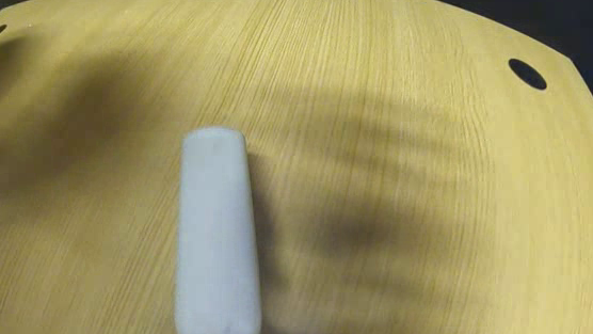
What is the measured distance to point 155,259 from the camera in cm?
16.7

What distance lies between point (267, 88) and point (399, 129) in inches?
3.69

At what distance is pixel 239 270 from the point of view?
129 mm

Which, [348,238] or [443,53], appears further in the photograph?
[443,53]

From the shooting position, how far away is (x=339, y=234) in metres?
0.18

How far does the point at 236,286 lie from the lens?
124 mm

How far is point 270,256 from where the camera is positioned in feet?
0.57

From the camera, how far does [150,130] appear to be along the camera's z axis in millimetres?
213

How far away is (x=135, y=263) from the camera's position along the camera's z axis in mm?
164

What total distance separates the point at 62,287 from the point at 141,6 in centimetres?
32.1

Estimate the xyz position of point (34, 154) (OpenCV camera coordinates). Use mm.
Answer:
(-190, -22, 203)

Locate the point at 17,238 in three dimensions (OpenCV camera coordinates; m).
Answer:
(-0.180, 0.044, 0.164)

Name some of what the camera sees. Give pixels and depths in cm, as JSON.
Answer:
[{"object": "small broom", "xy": [217, 243], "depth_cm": 13.4}, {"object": "desk", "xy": [429, 254], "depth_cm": 18.0}]

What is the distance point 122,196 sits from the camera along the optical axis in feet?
0.61

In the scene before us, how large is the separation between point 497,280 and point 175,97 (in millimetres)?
251

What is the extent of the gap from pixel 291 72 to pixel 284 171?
9.4cm

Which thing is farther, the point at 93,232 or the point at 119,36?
the point at 119,36
